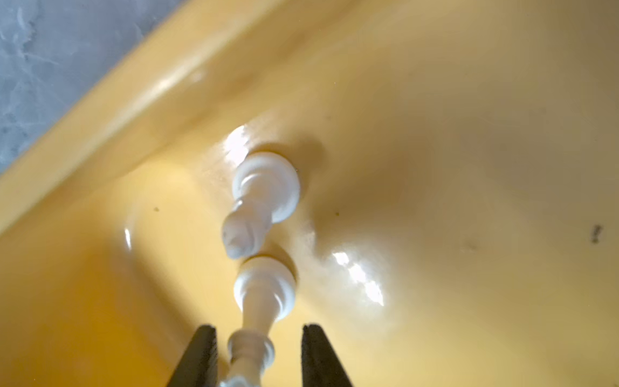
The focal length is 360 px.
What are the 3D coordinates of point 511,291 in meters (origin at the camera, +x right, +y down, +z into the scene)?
(0.056, 0.025, 0.118)

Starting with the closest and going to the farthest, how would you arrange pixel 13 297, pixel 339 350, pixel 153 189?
1. pixel 13 297
2. pixel 153 189
3. pixel 339 350

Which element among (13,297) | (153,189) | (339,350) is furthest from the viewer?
(339,350)

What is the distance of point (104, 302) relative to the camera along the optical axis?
4.74 inches

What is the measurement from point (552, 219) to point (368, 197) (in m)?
0.047

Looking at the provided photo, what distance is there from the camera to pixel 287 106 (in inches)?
3.89

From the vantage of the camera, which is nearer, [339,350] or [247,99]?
[247,99]

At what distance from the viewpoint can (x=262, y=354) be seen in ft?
0.311

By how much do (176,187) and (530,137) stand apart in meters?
0.099

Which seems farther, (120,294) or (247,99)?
(120,294)

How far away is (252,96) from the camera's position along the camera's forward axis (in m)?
0.096

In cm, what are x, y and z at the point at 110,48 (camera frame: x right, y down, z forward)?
(-6.0, -4.1, 9.8)

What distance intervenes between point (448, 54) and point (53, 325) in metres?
0.129

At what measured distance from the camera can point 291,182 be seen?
0.338 ft

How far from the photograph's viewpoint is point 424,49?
0.090 m

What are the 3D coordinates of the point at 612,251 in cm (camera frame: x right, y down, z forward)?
(7.7, 1.3, 11.0)

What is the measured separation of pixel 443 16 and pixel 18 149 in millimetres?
140

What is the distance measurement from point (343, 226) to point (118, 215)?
0.072 metres

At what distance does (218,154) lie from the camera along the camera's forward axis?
10.6cm

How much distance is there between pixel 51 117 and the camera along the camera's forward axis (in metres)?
0.109

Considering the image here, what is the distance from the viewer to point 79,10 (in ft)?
0.307

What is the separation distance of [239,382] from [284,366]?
59 millimetres

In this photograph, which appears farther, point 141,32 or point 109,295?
point 109,295
